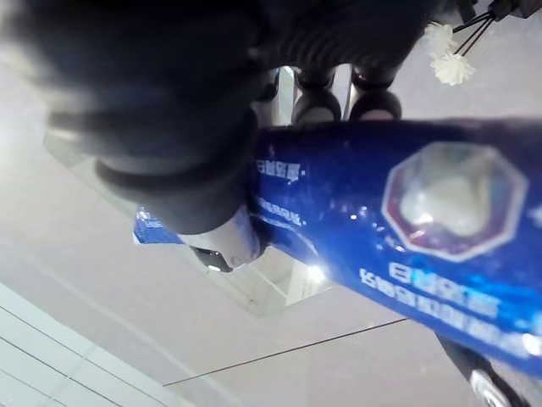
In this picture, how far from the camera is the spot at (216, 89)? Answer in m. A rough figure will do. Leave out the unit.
0.05
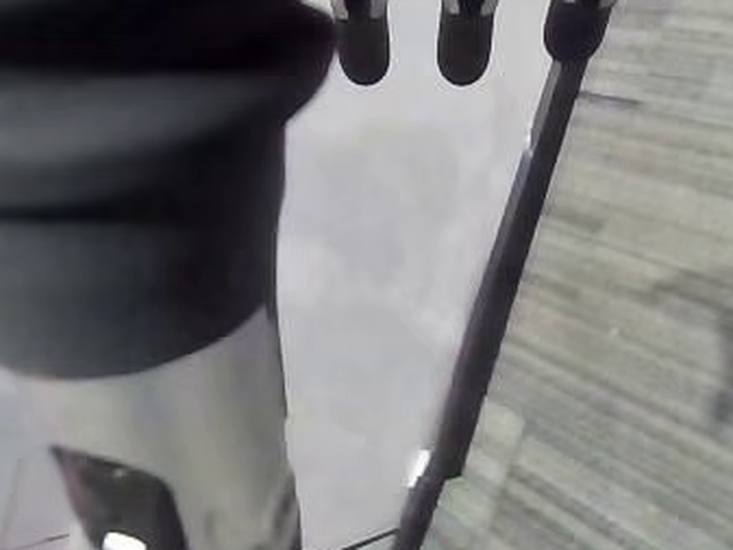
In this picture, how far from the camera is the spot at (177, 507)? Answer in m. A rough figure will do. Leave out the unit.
0.07
